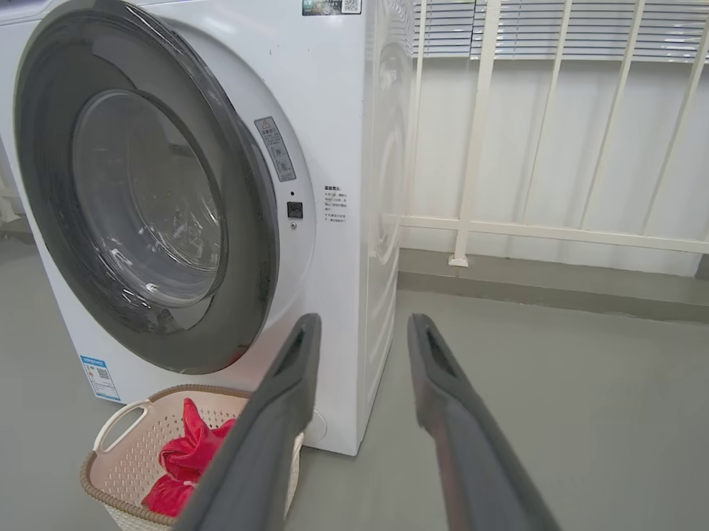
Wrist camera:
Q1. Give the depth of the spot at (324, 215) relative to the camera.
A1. I'd estimate 46.0 cm.

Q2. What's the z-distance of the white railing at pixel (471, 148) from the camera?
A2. I'd say 113.1 cm.

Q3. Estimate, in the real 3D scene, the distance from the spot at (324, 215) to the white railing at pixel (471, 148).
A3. It comes to 83.8 cm.

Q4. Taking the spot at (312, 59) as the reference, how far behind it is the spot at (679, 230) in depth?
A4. 75.8 cm.

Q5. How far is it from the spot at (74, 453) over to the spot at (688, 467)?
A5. 110.4 cm or so.

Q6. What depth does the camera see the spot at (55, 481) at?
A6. Maybe 58.6 cm.

